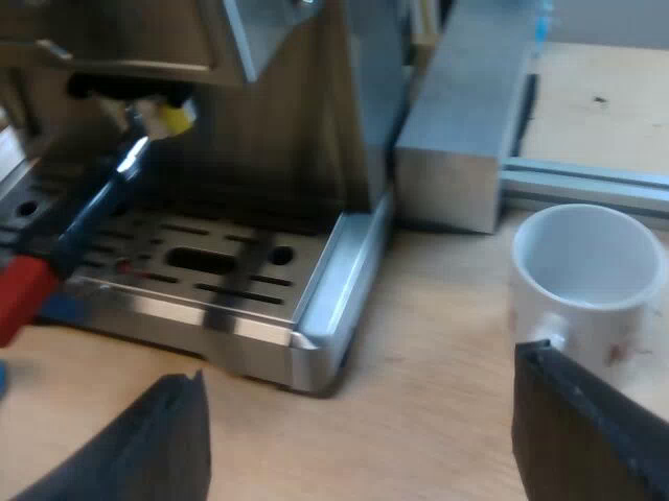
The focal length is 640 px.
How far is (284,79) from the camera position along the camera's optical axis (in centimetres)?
41.5

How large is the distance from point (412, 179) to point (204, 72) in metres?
0.237

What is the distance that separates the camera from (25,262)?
1.062 feet

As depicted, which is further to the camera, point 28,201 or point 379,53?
point 28,201

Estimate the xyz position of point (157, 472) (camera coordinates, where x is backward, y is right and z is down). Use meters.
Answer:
(-0.091, -0.026, 0.030)

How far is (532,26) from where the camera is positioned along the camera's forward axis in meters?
0.585

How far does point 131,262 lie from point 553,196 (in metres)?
0.326

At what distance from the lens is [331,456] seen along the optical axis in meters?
0.403

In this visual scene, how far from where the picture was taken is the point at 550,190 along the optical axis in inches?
19.85

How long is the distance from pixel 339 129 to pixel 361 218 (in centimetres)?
7.1

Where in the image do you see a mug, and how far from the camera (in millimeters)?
(591, 277), 421 millimeters

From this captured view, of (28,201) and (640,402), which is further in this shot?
(28,201)

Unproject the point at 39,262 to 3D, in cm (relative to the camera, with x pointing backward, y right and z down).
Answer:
(-32.4, -15.3, 0.0)

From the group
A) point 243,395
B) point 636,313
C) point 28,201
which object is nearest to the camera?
point 636,313

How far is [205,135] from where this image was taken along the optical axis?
47.2cm

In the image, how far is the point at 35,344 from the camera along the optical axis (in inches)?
19.41

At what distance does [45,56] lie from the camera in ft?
1.055

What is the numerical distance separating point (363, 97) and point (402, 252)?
0.461 feet
